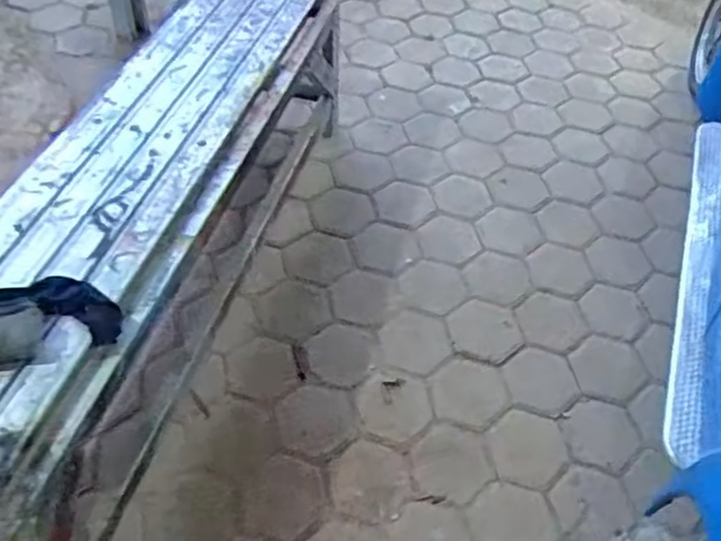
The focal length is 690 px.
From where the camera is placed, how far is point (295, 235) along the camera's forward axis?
2.05 m

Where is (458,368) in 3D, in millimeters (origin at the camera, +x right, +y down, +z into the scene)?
(266, 264, 1850)

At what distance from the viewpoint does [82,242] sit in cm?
137.1

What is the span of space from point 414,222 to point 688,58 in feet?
4.41

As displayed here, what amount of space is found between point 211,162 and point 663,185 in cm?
154.6

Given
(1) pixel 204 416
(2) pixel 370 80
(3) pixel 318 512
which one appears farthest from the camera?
(2) pixel 370 80

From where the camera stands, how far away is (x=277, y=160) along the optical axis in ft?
7.00

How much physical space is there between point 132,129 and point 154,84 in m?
0.16

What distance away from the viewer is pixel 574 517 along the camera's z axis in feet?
5.19

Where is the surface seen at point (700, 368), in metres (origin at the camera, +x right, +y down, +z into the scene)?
(0.776, 0.224, 1.535)

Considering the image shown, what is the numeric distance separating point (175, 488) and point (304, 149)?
3.654ft

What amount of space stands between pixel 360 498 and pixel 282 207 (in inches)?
34.90

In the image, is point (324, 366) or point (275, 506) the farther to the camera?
point (324, 366)

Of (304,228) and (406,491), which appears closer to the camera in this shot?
(406,491)

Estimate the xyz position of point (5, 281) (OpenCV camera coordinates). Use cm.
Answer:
(-65.6, 1.9, 131.1)

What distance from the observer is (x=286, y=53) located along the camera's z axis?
5.990ft

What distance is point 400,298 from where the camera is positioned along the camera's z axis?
6.529ft

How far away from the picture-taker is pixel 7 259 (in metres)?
1.33

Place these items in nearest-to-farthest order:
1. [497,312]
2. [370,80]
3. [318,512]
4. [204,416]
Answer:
[318,512] < [204,416] < [497,312] < [370,80]

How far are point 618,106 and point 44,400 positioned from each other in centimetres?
214.3

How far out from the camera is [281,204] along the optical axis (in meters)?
2.06

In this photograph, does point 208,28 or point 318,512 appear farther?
point 208,28

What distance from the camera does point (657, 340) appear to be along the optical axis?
1853mm
